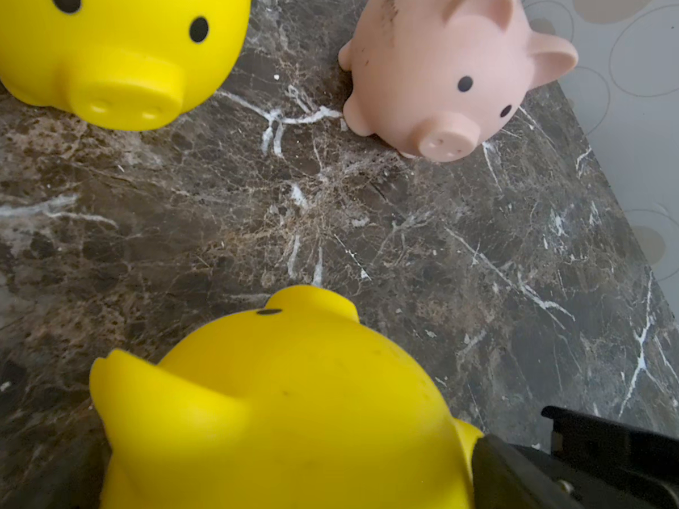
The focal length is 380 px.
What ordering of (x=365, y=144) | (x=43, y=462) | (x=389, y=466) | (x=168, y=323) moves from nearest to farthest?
1. (x=389, y=466)
2. (x=43, y=462)
3. (x=168, y=323)
4. (x=365, y=144)

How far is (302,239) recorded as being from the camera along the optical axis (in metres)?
0.21

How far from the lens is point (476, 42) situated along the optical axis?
20.4 centimetres

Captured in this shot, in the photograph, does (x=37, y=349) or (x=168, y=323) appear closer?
(x=37, y=349)

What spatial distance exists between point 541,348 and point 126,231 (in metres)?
0.32

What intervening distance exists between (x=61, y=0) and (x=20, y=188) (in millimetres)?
75

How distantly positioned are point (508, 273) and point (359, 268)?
16.5 cm

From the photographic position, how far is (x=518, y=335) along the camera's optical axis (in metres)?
0.32

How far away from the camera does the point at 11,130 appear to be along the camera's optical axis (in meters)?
0.13

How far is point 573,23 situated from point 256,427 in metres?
0.75

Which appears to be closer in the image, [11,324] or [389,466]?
[389,466]

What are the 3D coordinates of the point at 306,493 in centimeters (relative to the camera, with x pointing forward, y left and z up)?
(7.1, 0.7, -4.1)

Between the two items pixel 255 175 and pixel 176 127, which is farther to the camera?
pixel 255 175

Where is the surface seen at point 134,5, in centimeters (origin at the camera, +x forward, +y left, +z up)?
(9.8, 5.8, 6.6)

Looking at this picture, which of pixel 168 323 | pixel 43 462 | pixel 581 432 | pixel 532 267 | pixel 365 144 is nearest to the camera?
pixel 43 462

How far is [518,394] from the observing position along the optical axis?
297mm

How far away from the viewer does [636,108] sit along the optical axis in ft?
1.97

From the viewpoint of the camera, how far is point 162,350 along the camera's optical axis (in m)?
0.15

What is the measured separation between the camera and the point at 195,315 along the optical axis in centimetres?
16.2

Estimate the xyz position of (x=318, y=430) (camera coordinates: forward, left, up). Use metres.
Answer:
(0.077, 0.005, -0.033)

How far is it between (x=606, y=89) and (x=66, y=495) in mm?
752

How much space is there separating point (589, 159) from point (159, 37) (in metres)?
0.60

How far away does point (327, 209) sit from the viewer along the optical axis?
23.1 cm
